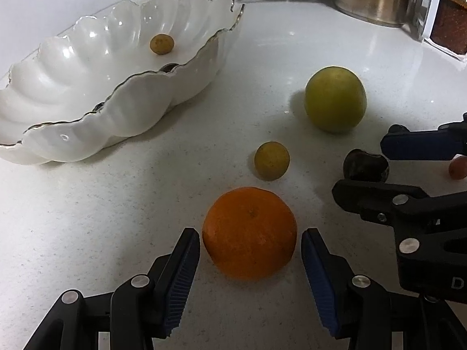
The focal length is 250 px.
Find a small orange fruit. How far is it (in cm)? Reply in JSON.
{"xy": [249, 227], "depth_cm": 10.3}
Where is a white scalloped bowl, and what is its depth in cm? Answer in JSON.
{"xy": [93, 87], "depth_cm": 23.5}
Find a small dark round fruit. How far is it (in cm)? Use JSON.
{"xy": [365, 166], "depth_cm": 13.6}
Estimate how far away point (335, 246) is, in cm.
13.0
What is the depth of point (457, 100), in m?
0.216
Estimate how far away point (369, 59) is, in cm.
25.9
